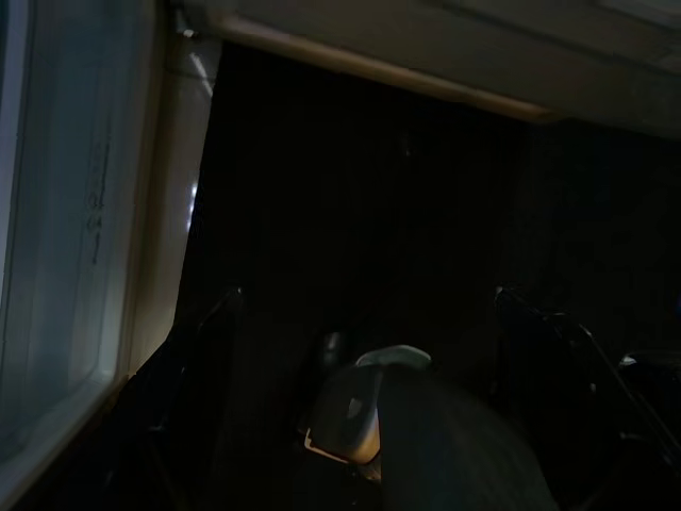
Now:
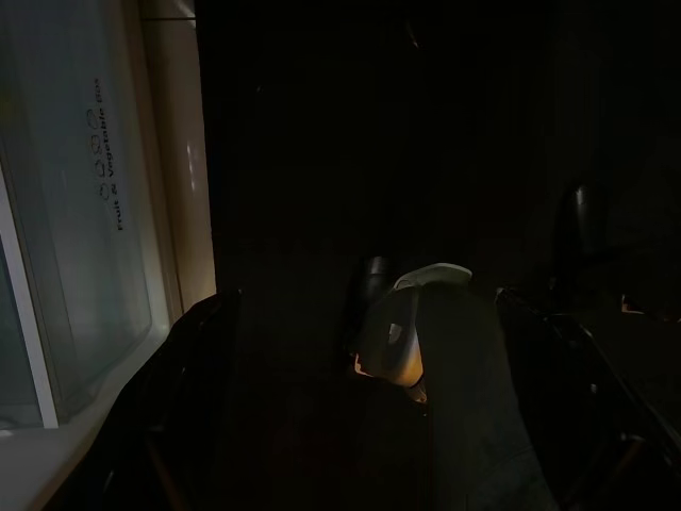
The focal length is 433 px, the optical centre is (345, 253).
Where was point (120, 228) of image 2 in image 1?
[94, 261]
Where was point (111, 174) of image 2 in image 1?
[100, 206]
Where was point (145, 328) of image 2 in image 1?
[88, 371]
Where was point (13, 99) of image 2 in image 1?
[39, 124]
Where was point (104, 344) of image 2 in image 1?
[46, 382]
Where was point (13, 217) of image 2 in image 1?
[7, 237]
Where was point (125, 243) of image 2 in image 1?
[94, 277]
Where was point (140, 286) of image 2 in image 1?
[97, 324]
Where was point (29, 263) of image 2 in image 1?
[5, 286]
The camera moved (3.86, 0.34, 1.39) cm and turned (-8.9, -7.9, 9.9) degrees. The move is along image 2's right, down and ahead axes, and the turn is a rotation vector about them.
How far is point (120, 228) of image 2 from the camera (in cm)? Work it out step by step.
Same point in image 1: (94, 261)
Lens distortion: small
Without the rotation = (94, 261) rotated by (8.9, 7.9, -9.9) degrees = (167, 231)
Shift in x = 167 - 120 = 47 px
Pixels from centre = 167 - 345 = -178 px
Depth = (focal length * move right - pixels from centre * move ahead) / shift = (433 * 3.86 - (-178) * 1.39) / 47 = (1671.38 - (-247.42)) / 47 = 1918.8 / 47 = 40.8 cm
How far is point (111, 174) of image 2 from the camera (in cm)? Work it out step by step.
Same point in image 1: (100, 206)
Lens distortion: small
Without the rotation = (100, 206) rotated by (8.9, 7.9, -9.9) degrees = (159, 178)
Shift in x = 159 - 111 = 48 px
Pixels from centre = 159 - 345 = -186 px
Depth = (focal length * move right - pixels from centre * move ahead) / shift = (433 * 3.86 - (-186) * 1.39) / 48 = (1671.38 - (-258.54)) / 48 = 1929.92 / 48 = 40.2 cm
